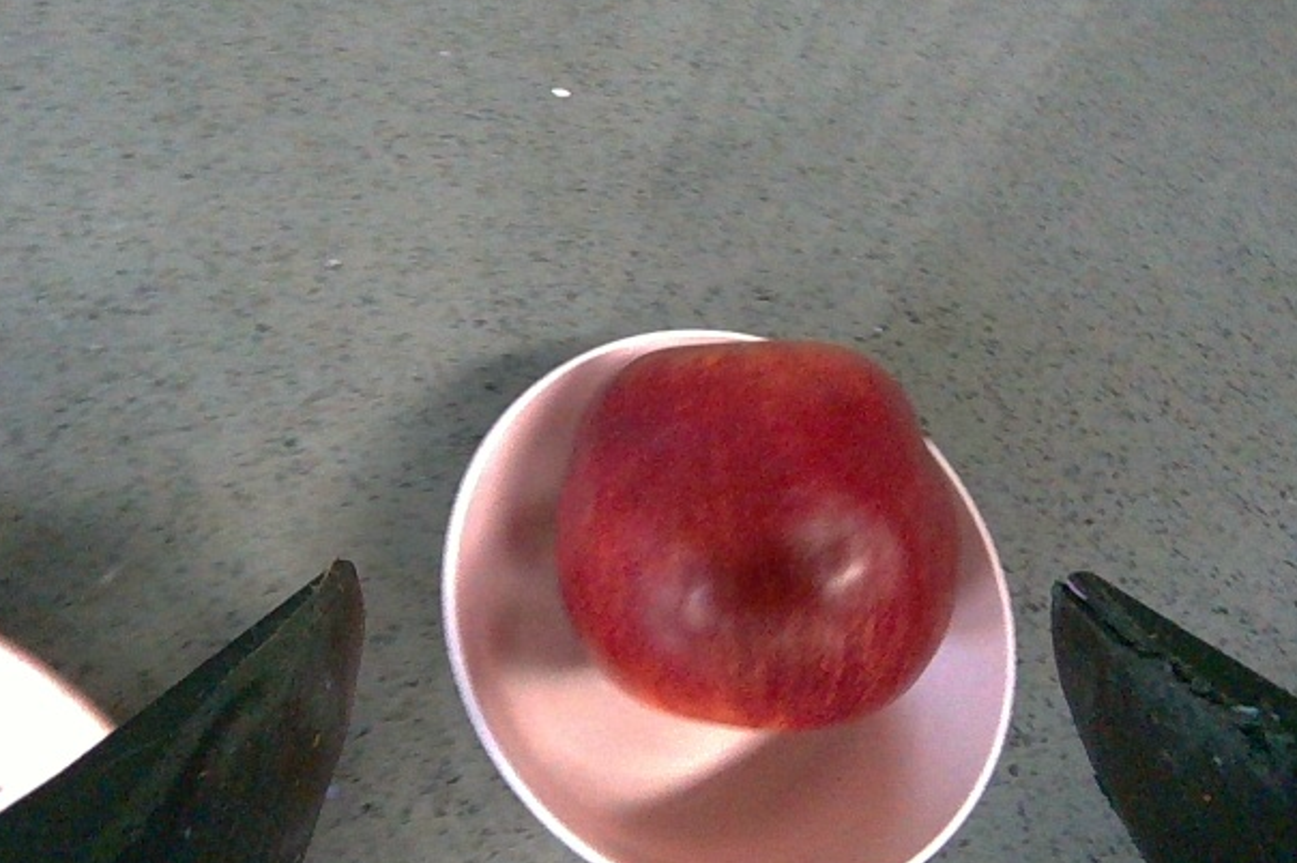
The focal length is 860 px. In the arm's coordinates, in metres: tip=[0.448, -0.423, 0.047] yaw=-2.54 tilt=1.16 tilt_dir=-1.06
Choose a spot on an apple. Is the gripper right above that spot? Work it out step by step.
Apple: at (759, 539)
Where the gripper would land: (552, 783)
Offset right in the picture ≈ 0.021 m
Offset up in the picture ≈ 0.025 m
Picture right, in the arm's axes = (cos(yaw), sin(yaw)) = (cos(-2.54), sin(-2.54)) = (-0.824, -0.566)
Picture up, in the arm's axes = (-sin(yaw), cos(yaw)) = (0.566, -0.824)
Move = offset right × picture right + offset up × picture up = 0.021 × (-0.824, -0.566) + 0.025 × (0.566, -0.824) = (-0.003, -0.032) m
New position = tip + move = (0.448, -0.423) + (-0.003, -0.032) = (0.445, -0.455) m
Length of the move = √((-0.003)² + (-0.032)²) = 0.032 m
Lined up (within 0.02 m)? 0.032 ≥ 0.02, so no
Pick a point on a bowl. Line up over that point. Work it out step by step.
Bowl: at (731, 823)
Where the gripper would land: (552, 783)
Offset right in the picture ≈ 0.037 m
Offset up in the picture ≈ -0.006 m
Picture right, in the arm's axes = (cos(yaw), sin(yaw)) = (cos(-2.54), sin(-2.54)) = (-0.824, -0.566)
Picture up, in the arm's axes = (-sin(yaw), cos(yaw)) = (0.566, -0.824)
Move = offset right × picture right + offset up × picture up = 0.037 × (-0.824, -0.566) + (-0.006) × (0.566, -0.824) = (-0.034, -0.016) m
New position = tip + move = (0.448, -0.423) + (-0.034, -0.016) = (0.414, -0.439) m
Length of the move = √((-0.034)² + (-0.016)²) = 0.038 m
Lined up already (within 0.02 m)? 0.038 ≥ 0.02, so no
